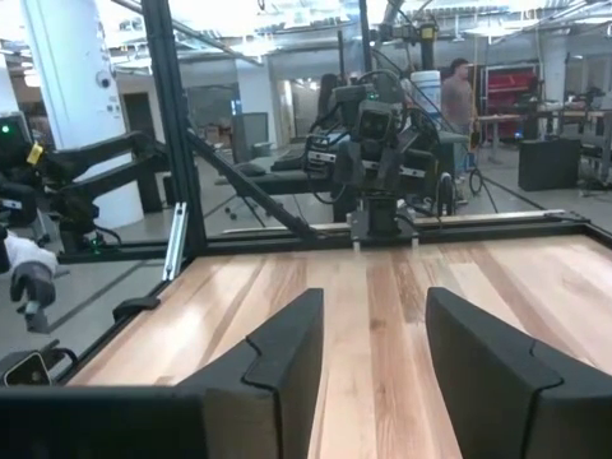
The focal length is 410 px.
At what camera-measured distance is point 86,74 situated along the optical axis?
3942mm

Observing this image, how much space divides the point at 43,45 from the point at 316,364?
4.591 metres

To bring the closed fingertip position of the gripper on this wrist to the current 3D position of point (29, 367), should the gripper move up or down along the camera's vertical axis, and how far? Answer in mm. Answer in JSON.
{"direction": "down", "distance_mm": 110}

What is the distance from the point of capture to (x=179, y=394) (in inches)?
1.41

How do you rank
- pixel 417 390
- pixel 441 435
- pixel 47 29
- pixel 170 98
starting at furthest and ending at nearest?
pixel 47 29 > pixel 170 98 > pixel 417 390 > pixel 441 435

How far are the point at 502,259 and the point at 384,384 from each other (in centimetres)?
37.2

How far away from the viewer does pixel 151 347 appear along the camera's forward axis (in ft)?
1.651

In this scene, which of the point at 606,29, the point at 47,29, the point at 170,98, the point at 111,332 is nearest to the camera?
the point at 111,332

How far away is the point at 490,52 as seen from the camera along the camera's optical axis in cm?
440.9

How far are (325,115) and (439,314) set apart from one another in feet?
1.919

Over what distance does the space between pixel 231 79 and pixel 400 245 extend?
174.32 inches

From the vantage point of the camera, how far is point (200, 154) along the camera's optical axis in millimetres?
774

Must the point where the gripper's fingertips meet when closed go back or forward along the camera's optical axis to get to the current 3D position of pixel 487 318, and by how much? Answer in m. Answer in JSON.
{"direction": "back", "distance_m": 0.025}

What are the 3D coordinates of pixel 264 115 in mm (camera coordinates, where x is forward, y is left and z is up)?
(4656, 452, 1270)

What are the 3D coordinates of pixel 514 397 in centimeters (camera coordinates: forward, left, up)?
(6.1, -3.3, -2.6)

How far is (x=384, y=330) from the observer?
478 mm

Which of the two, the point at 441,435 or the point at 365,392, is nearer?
the point at 441,435

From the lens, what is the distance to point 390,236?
755mm

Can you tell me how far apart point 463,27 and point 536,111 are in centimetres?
125.2

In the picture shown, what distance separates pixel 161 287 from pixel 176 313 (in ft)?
0.383

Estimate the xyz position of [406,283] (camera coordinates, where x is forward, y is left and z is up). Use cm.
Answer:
(60.1, -14.9, -8.0)

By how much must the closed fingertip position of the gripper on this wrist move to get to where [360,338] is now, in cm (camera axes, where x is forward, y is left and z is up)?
(36.1, -4.4, -10.6)

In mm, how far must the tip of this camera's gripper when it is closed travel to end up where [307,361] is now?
34

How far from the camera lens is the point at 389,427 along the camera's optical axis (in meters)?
0.334

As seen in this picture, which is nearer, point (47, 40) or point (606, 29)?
point (47, 40)

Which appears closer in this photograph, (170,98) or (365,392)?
(365,392)

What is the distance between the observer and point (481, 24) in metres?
4.349
